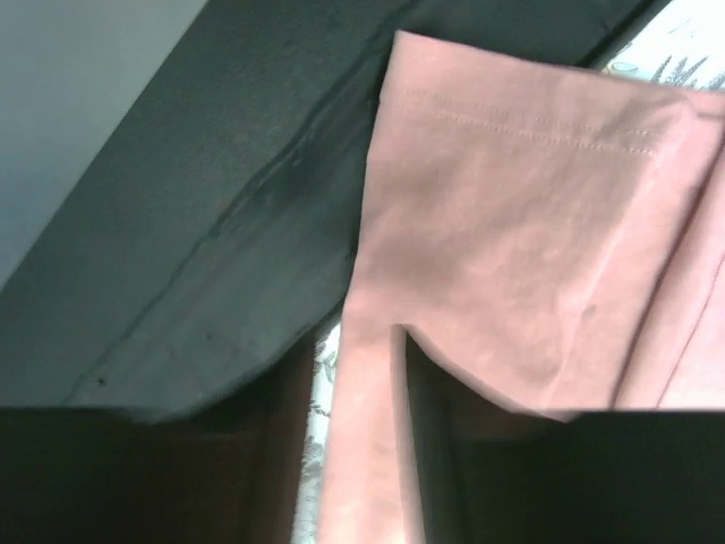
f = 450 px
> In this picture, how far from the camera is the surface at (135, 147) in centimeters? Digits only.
18.0
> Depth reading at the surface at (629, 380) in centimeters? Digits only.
21.8
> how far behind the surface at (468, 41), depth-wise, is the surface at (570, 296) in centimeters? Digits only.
3.6
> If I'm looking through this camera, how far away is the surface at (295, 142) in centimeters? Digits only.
17.9
